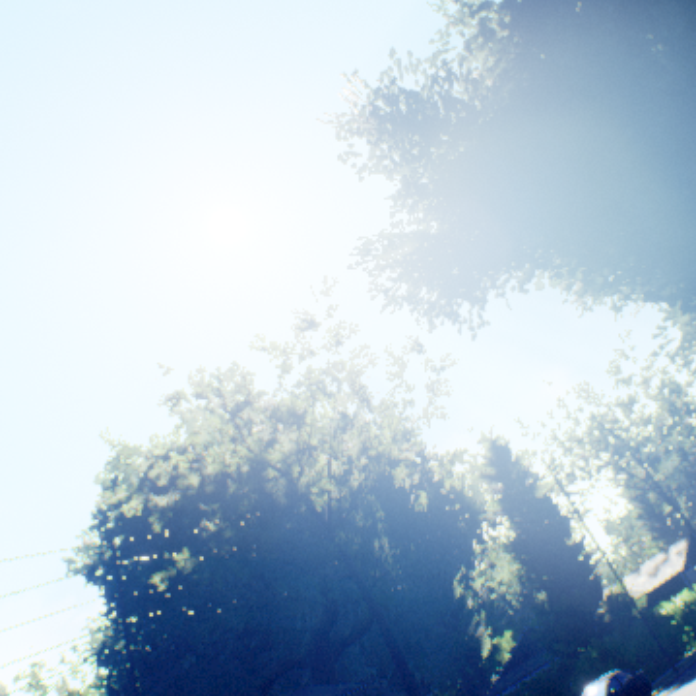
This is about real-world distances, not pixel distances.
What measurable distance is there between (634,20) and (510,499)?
3673cm

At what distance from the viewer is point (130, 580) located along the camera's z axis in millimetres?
64140

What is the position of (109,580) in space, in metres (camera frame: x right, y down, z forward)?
(-21.32, 20.42, 63.59)

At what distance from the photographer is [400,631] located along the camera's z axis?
64.8 m

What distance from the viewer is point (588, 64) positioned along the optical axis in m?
20.5

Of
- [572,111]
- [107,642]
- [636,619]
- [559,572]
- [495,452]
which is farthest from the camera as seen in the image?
[107,642]

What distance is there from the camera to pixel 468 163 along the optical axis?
70.0 feet

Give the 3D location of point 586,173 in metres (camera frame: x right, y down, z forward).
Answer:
(9.00, -6.59, 21.76)

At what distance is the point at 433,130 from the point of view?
2222 centimetres

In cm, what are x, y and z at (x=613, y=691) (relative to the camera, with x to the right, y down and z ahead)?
(1104, 1366, 2702)

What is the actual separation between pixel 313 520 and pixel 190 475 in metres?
9.04

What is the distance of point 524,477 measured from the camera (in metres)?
47.8

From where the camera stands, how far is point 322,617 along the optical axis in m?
60.0

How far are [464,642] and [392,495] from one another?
22.9 metres

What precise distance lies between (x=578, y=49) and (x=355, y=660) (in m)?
66.8

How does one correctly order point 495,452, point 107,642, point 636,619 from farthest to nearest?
point 107,642 > point 495,452 > point 636,619

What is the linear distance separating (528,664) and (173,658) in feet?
109

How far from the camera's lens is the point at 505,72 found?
72.7 ft

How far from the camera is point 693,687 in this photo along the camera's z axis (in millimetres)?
24814

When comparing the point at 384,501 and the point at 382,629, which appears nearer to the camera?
the point at 382,629

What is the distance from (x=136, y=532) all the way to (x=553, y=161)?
53.8 m

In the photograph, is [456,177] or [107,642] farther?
[107,642]

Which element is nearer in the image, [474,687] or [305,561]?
[305,561]
